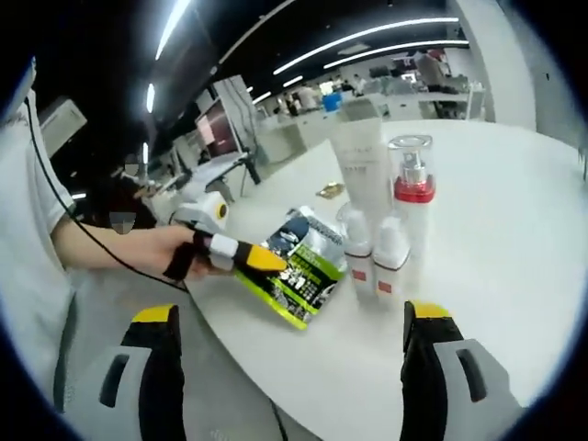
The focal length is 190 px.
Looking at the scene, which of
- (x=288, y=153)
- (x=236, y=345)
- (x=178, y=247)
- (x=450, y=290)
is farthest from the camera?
(x=288, y=153)

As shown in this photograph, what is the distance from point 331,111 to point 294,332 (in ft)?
9.733

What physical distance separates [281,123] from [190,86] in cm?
317.1

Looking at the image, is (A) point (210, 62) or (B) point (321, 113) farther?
(B) point (321, 113)

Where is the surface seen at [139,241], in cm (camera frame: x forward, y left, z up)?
(23.0, 23.0, -3.0)

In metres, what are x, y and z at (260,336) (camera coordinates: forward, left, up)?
(0.222, 0.040, -0.151)

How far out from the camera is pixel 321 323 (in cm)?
20.9

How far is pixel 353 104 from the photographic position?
66.99 inches

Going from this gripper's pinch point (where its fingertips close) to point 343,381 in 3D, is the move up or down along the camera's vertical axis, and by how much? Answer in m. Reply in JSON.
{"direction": "down", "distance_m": 0.104}

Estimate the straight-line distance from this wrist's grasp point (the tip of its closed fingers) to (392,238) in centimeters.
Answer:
7.9

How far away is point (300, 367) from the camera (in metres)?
0.169

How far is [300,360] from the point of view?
0.582ft

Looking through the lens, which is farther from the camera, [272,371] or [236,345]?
[236,345]

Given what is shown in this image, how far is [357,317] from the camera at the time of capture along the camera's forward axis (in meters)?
0.197

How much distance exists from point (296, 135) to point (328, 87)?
2.075 m

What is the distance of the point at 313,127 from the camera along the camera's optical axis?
2.653 m

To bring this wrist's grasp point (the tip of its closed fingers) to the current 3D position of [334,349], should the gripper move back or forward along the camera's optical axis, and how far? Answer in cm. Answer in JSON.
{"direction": "forward", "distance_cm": 4.7}

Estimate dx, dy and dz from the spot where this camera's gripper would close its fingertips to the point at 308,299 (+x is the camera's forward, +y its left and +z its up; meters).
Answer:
(0.101, -0.010, -0.043)

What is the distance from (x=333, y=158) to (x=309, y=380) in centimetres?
67.1

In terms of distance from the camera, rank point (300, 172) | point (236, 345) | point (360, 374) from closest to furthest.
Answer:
1. point (360, 374)
2. point (236, 345)
3. point (300, 172)

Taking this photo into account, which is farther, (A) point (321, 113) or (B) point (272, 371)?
(A) point (321, 113)

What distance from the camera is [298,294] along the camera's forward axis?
0.232m

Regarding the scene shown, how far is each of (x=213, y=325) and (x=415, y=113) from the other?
8.144ft

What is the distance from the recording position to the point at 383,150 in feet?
0.480

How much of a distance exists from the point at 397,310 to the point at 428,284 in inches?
2.10

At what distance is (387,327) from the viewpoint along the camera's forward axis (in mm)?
170

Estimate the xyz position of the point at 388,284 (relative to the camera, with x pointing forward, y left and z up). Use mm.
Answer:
(155, -88, -57)
